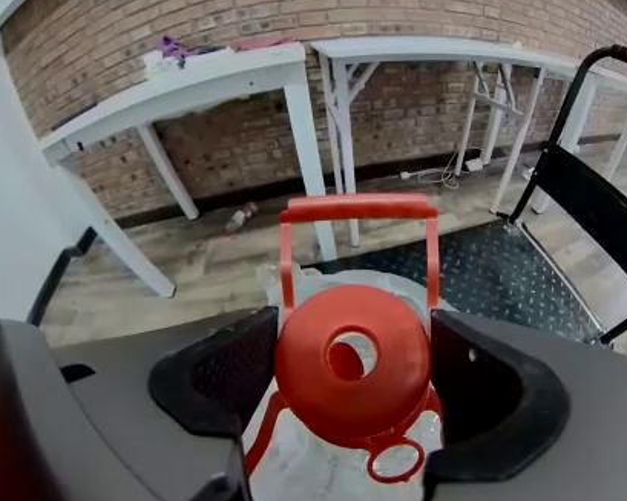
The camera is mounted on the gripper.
Depth of the spot at [143, 297] from the viewer in millimetres? Reply in plain English. The distance from the camera to the spot at [143, 297] is 1012 mm.
Depth of the spot at [459, 112] from the viewer in millimetres? Reply in plain English. The distance from the camera to the spot at [459, 112] is 954 mm.
Depth of the spot at [331, 144] from the viewer in millimetres? Reply in plain English. The distance from the camera to the spot at [331, 144] is 963 mm.
Depth of the spot at [449, 255] from the viewer in millimetres? Reply in plain English. The distance from the camera to the spot at [449, 255] is 664 mm.
Depth of the spot at [137, 172] from the viewer in millimetres? Reply in plain English. The distance from the camera to the spot at [137, 172] is 1127 mm.
